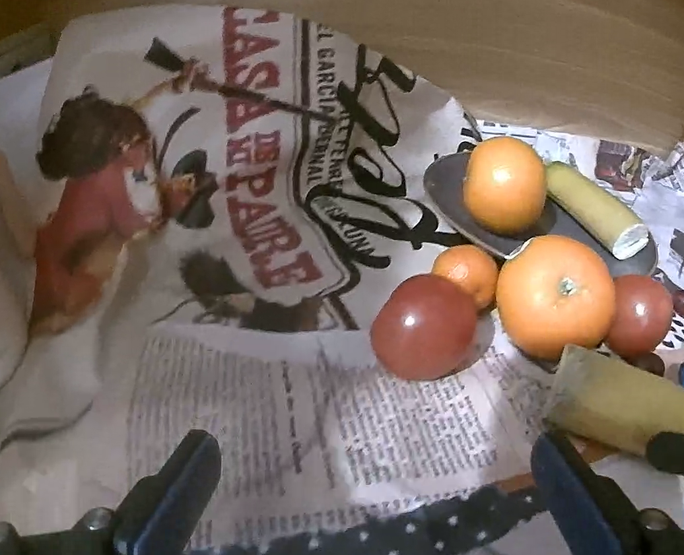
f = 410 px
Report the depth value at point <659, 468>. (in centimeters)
10.7 cm
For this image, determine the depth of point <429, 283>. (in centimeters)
17.5 cm
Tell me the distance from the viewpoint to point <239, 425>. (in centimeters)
14.8 cm
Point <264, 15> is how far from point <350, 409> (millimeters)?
247 mm
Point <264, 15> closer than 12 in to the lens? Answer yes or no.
yes
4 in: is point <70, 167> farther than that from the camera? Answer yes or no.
yes
